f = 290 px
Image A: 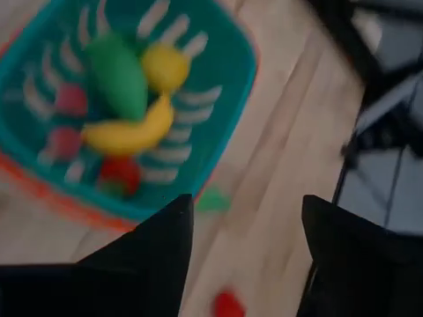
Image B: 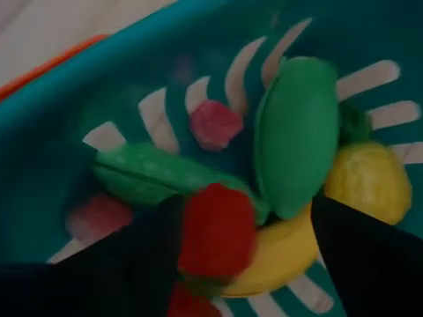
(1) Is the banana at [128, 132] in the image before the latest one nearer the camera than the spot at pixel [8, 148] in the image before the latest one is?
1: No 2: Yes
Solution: 1: No
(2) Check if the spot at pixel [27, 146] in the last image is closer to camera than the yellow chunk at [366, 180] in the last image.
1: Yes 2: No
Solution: 1: Yes
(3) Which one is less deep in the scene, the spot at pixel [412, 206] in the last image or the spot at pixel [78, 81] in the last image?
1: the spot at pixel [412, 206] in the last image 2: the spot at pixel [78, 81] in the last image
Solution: 2: the spot at pixel [78, 81] in the last image
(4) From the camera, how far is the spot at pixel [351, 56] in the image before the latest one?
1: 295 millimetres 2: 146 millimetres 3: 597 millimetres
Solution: 3: 597 millimetres
